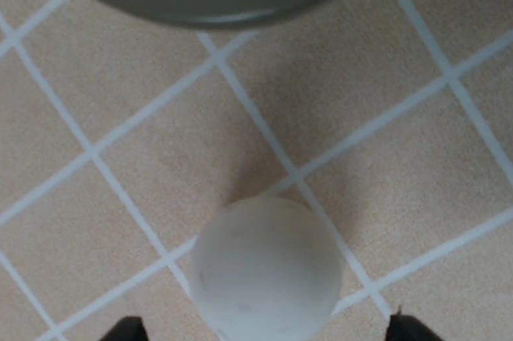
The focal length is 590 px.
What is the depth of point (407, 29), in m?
0.151
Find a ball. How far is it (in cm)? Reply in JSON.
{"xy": [265, 279], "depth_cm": 13.5}
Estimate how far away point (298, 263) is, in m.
0.137
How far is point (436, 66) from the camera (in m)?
0.152
